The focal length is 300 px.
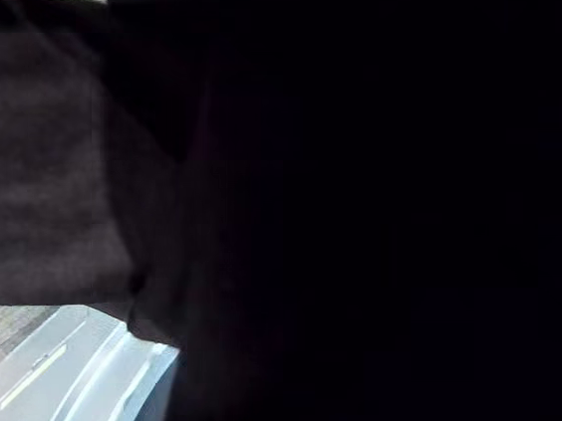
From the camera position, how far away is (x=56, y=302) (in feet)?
0.265

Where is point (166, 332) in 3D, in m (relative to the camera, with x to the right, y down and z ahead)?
(-0.028, 0.030, 0.073)

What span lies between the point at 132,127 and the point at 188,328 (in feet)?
0.163

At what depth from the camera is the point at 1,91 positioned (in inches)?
2.54

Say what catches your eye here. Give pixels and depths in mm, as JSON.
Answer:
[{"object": "black garment", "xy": [53, 189], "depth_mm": 70}]

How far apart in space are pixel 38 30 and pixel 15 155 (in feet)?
0.093

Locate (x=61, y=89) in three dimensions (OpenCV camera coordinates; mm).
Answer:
(-50, -27, 70)

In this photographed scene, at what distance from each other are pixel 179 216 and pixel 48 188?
0.096 ft

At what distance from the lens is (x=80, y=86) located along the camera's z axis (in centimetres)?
7.2

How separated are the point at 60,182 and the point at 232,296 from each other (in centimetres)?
4.9

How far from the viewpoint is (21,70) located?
0.066 meters

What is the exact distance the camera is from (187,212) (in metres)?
0.070

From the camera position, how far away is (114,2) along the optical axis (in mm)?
76

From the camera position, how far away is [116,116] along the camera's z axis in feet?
0.245

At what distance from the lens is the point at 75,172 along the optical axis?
0.072m
